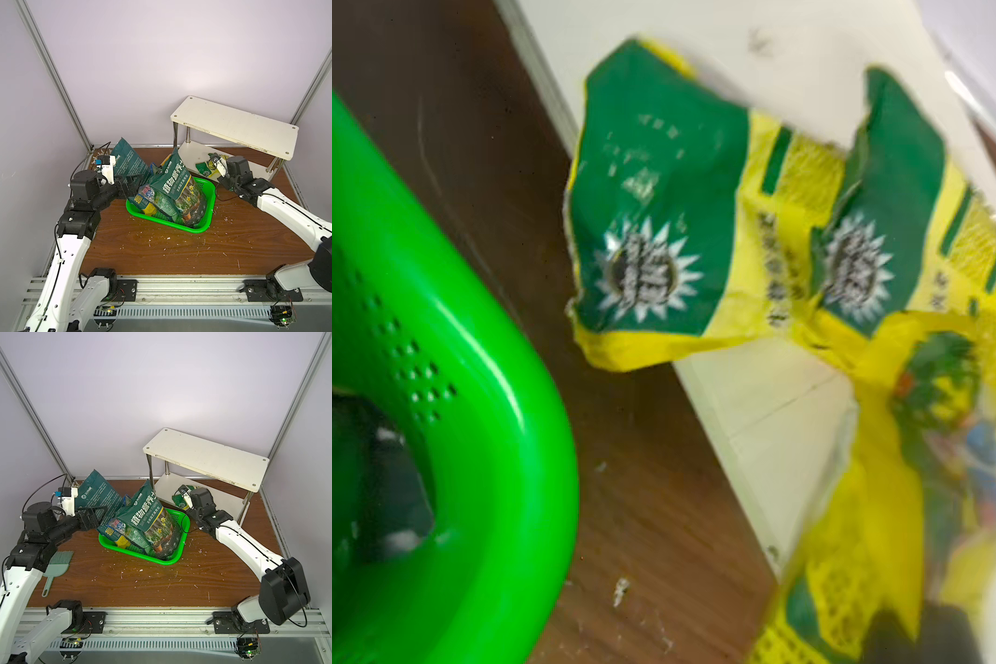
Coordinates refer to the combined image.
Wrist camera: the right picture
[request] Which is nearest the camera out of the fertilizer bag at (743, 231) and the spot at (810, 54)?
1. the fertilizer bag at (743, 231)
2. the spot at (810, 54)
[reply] 1. the fertilizer bag at (743, 231)
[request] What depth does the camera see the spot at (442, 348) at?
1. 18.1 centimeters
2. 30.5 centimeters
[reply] 1. 18.1 centimeters
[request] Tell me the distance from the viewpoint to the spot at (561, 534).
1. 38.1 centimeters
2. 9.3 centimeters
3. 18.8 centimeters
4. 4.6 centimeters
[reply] 3. 18.8 centimeters
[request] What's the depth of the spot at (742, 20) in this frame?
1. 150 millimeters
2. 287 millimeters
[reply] 2. 287 millimeters
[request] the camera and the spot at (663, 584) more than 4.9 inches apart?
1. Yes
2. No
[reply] 1. Yes
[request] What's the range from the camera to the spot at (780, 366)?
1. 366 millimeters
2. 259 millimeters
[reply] 2. 259 millimeters
